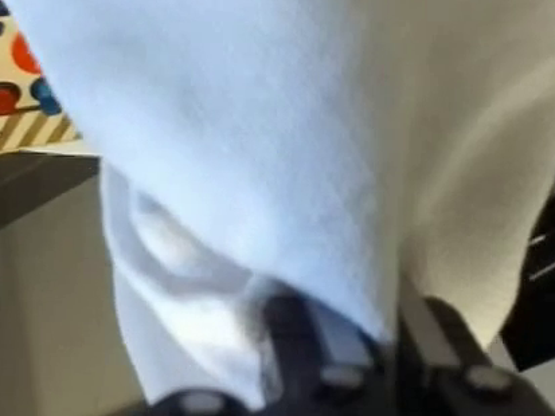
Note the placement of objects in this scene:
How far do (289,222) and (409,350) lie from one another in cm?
2.5

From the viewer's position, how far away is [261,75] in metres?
0.145

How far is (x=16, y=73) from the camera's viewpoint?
0.553 m

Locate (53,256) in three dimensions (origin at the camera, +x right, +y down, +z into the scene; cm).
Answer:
(-40.8, 8.9, 175.4)

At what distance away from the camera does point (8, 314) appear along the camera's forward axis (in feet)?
5.697

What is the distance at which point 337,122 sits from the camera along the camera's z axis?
0.143 m

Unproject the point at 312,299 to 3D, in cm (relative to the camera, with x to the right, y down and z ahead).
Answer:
(0.5, 1.4, 15.1)

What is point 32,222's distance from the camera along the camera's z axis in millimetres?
1809

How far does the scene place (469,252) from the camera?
0.163 metres

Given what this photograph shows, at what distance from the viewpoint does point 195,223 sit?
150 millimetres

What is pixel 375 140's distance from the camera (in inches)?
5.64

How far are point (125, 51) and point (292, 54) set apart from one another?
0.027 metres

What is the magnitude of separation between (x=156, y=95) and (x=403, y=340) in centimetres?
5.2

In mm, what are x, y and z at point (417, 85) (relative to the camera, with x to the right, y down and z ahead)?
(20, -18, 148)

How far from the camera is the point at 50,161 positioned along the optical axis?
6.087 feet

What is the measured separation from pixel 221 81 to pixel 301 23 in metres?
0.015
